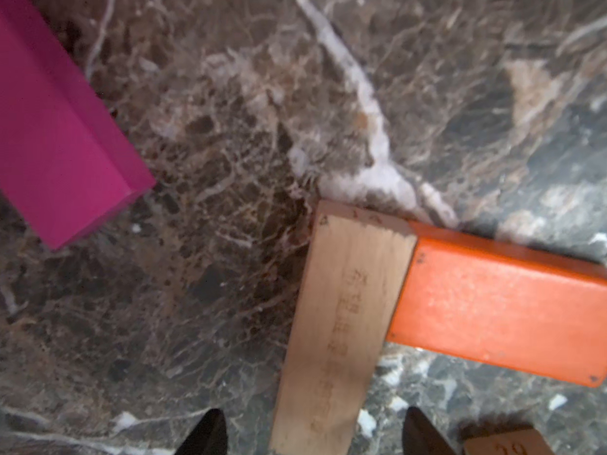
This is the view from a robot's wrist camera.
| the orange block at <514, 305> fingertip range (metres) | 0.06 |
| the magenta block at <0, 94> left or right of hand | left |
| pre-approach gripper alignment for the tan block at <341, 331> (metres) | 0.01 to the right, 0.03 up |
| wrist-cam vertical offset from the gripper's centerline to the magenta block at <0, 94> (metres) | 0.08 up |
